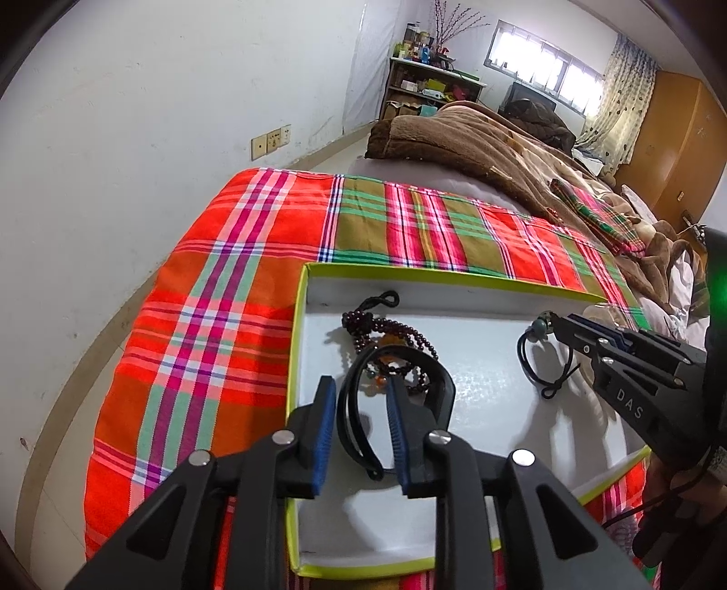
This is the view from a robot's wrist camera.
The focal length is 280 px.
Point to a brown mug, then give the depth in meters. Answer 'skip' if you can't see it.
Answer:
skip
How do the spot at pixel [274, 162] and the spot at pixel [234, 199] compare, which is closer to the camera?
Answer:
The spot at pixel [234, 199].
Along the viewing direction, how far away is the spot at pixel [228, 366]?
Answer:
0.139 m.
Locate a plaid cover with one point. Answer 'skip' if you can't see it.
Answer:
[218, 291]
